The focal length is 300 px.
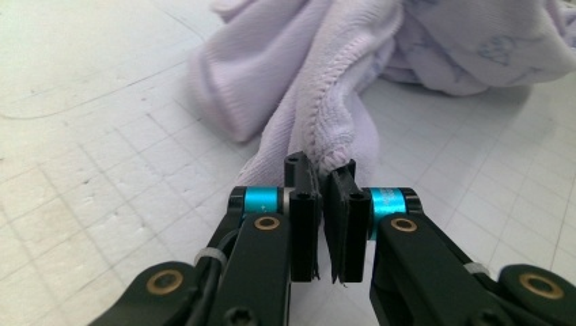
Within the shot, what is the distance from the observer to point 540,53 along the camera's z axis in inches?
6.58

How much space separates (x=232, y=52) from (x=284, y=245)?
0.127 metres

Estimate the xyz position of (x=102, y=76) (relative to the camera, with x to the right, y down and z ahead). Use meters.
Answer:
(-0.124, -0.058, 0.195)

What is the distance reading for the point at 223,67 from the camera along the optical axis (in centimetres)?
16.0

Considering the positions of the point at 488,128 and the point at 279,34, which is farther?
the point at 488,128

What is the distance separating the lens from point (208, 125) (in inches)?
6.99

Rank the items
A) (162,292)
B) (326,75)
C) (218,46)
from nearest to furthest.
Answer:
(162,292) → (326,75) → (218,46)

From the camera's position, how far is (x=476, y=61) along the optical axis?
186 mm

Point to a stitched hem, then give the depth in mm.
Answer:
[326,129], 97 mm

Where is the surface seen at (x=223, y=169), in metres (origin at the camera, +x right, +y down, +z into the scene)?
(-0.035, 0.003, 0.158)

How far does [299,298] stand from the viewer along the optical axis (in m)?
0.121

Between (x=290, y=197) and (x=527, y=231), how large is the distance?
0.151 meters

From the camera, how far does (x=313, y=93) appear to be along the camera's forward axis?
0.347 ft

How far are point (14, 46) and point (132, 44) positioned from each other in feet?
0.246

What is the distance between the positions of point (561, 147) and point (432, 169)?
0.111 metres

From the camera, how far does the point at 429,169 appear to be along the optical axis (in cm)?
17.7

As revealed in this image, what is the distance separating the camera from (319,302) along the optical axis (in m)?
0.121

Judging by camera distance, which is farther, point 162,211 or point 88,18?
point 88,18
